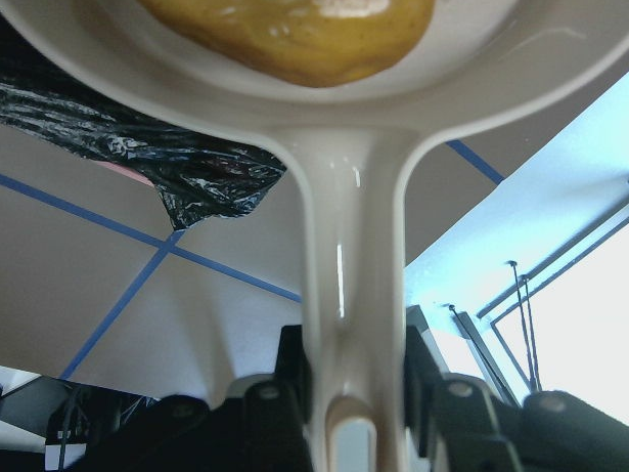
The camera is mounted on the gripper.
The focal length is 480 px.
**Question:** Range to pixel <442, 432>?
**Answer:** 9.1 centimeters

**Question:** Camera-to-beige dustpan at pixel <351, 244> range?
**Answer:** 14.3 centimeters

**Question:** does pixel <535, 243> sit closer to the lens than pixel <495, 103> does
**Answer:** no

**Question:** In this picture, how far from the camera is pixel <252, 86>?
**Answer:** 17.7 centimeters

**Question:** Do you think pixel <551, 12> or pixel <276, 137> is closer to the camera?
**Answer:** pixel <276, 137>

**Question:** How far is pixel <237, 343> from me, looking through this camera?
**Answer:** 57.2 centimeters

